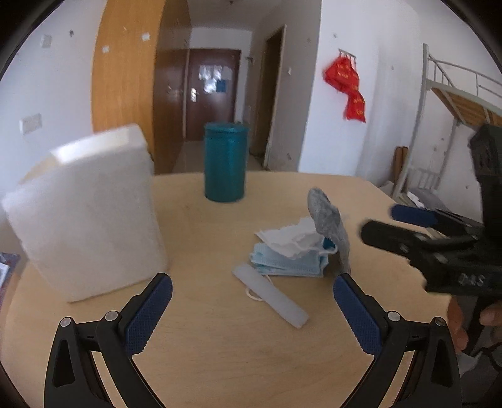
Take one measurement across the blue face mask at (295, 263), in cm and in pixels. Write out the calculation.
Physical size ~ 10.1 cm
Endpoints: (250, 257), (325, 267)
Size in pixels = sqrt((325 - 250)**2 + (267 - 257)**2) = 76 px
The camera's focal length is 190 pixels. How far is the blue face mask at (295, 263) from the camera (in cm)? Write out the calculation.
Depth = focal length * physical size / size in pixels = 190 * 10.1 / 76 = 25.2 cm
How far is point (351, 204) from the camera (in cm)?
42.8
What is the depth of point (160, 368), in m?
0.12
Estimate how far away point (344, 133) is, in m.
1.56
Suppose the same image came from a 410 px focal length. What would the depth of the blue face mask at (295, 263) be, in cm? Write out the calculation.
Depth = focal length * physical size / size in pixels = 410 * 10.1 / 76 = 54.5 cm
